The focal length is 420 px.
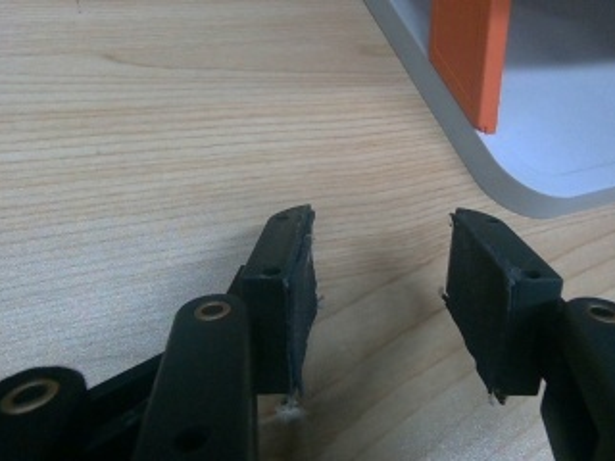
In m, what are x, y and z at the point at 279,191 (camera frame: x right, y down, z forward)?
(-0.008, -0.012, 0.124)

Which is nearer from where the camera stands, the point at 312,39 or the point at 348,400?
the point at 348,400

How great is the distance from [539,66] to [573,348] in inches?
5.85

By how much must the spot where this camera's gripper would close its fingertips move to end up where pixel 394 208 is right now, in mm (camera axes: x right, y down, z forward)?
(7, -14, 15)

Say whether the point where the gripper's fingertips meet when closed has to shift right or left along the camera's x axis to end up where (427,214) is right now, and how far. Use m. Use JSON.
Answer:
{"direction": "right", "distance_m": 0.018}

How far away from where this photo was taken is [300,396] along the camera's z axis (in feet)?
0.32

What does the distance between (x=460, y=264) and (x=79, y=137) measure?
0.358ft

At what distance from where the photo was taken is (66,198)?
0.11 meters

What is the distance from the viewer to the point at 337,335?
10.4 cm

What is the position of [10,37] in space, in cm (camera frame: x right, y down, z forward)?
(-9.3, -6.1, 14.0)

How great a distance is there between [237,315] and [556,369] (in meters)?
0.05

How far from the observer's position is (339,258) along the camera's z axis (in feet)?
0.38

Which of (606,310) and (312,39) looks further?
(312,39)

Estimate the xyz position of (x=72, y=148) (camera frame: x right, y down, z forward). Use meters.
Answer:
(-0.065, -0.023, 0.121)

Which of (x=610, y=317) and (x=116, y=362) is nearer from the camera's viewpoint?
(x=610, y=317)

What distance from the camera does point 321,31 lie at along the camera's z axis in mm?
166

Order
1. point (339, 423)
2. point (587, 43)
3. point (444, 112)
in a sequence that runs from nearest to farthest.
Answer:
point (339, 423), point (444, 112), point (587, 43)

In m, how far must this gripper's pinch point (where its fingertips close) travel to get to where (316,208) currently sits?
0.03

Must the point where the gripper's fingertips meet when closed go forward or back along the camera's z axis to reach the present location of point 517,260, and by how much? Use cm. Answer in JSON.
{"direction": "back", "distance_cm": 4.0}

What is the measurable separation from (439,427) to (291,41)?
141mm

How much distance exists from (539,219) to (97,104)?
14.5 centimetres

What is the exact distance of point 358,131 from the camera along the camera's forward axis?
5.55 inches

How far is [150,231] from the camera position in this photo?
11.2 centimetres

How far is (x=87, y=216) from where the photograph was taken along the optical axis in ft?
0.37

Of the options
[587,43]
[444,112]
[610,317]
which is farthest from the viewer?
[587,43]

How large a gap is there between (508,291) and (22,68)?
0.15m

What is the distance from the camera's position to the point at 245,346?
61mm
